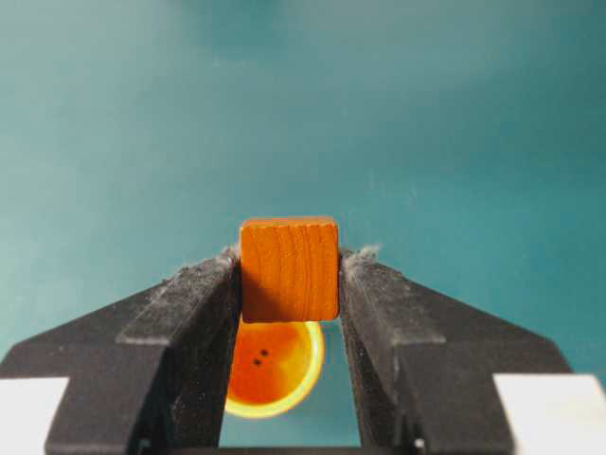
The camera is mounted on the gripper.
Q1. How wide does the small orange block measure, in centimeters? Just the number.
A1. 2.2

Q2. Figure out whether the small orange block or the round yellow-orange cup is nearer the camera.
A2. small orange block

